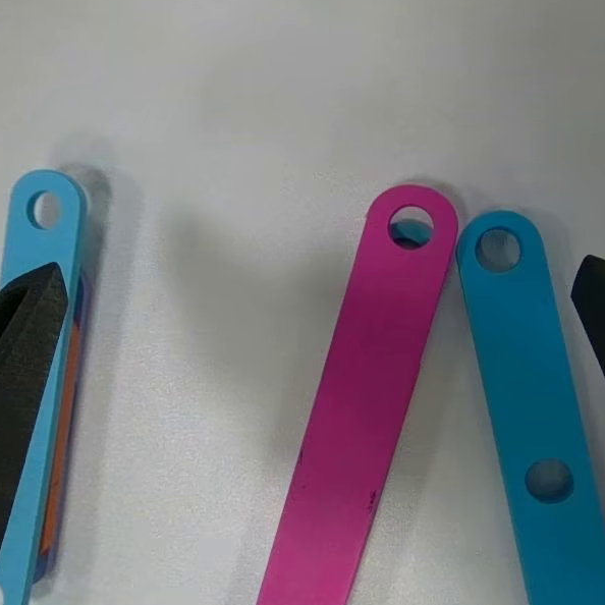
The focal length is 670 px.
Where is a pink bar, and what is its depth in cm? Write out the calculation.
Location: (397, 275)
Edge pixels: (311, 416), (396, 441)
Size in pixels = sqrt((396 - 311)^2 + (441 - 416)^2) = 89 px
Physical size: about 1.9 cm
Distance = focal length * physical size / size in pixels = 670 * 1.9 / 89 = 14.3 cm
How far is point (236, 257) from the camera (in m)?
0.162
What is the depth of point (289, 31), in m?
0.157
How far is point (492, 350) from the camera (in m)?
0.141
